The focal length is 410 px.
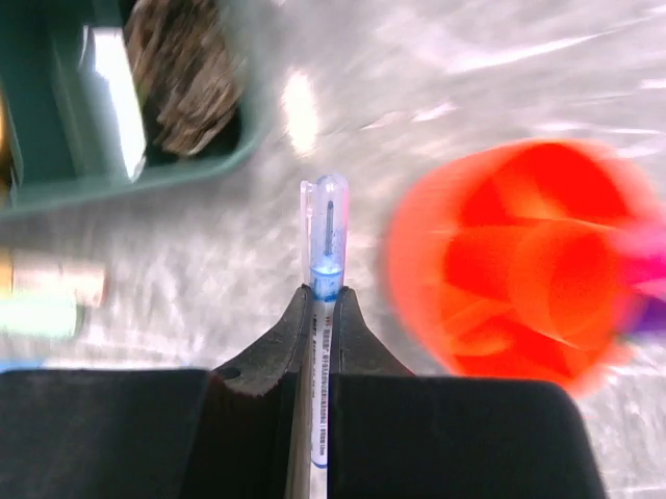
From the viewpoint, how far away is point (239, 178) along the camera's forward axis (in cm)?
28.4

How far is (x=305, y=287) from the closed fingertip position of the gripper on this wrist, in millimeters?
11

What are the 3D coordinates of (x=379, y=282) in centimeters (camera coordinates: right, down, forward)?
(2.9, 2.6, 30.9)

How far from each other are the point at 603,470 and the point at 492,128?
12.54 inches

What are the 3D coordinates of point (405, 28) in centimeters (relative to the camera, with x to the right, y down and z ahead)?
(4.6, -15.6, 28.9)

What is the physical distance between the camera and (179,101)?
0.727 feet

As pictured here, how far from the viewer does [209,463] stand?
0.04 m

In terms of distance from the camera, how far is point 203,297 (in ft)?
0.95

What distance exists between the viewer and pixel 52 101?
24.8cm

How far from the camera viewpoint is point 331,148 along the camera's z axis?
0.956 ft

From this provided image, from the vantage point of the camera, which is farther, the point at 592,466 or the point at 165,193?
the point at 165,193

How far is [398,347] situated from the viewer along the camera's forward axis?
0.32 meters

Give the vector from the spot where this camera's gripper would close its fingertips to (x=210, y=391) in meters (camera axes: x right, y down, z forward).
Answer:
(-0.006, -0.006, -0.115)

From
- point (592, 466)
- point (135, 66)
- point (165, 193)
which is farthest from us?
point (165, 193)

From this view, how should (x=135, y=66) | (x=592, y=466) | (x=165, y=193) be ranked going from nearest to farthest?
(x=592, y=466) < (x=135, y=66) < (x=165, y=193)

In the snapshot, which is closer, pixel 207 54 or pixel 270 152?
pixel 207 54

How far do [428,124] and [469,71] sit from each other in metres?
0.05

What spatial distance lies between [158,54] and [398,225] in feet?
0.55

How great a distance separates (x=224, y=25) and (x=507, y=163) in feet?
0.53

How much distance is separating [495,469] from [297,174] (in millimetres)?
273

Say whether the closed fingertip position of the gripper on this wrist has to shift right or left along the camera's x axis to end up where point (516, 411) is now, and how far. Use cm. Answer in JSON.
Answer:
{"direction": "right", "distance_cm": 1.9}

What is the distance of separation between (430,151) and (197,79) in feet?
0.55

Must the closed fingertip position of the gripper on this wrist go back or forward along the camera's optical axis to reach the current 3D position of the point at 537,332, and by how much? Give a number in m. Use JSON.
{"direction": "forward", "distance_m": 0.058}

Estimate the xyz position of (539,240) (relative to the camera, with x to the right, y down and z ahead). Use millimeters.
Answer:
(98, -3, 200)

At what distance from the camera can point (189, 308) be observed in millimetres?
290

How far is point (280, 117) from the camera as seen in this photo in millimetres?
284

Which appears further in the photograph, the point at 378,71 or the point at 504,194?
the point at 378,71
